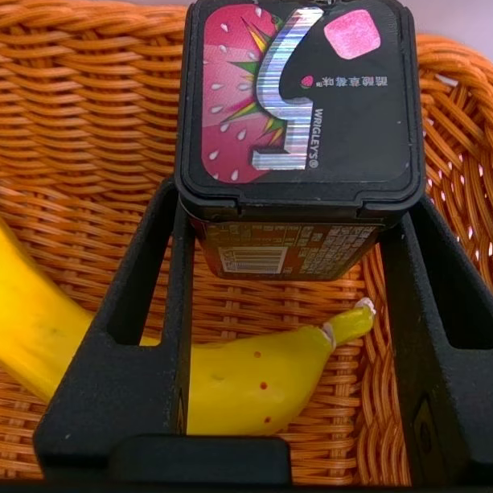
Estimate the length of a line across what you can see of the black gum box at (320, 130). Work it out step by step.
Real size ≈ 4.0 cm
Endpoints: (179, 128), (421, 133)
Size in pixels = √((421 − 179)² + (133 − 128)²) = 242 px
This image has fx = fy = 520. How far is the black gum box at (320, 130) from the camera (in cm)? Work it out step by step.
Depth = focal length × real size ÷ size in pixels = 520 × 4.0 ÷ 242 = 8.6 cm
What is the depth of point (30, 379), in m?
0.166
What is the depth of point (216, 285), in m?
0.221
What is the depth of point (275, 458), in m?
0.057
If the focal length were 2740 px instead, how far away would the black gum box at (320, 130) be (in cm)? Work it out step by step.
Depth = focal length × real size ÷ size in pixels = 2740 × 4.0 ÷ 242 = 45.3 cm
